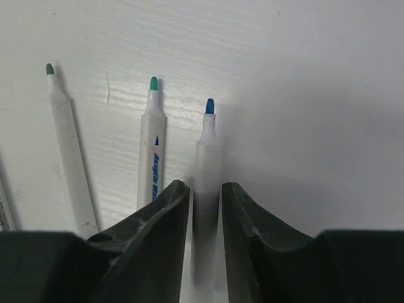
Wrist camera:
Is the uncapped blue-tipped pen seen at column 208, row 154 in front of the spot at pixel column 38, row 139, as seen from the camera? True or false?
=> true
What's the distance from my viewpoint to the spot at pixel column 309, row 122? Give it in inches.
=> 5.8
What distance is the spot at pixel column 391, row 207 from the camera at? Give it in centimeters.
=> 14.6
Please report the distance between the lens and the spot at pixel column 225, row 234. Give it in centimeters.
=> 12.8
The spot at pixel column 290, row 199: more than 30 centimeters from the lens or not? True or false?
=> false
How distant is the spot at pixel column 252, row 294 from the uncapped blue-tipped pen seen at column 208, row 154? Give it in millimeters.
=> 84
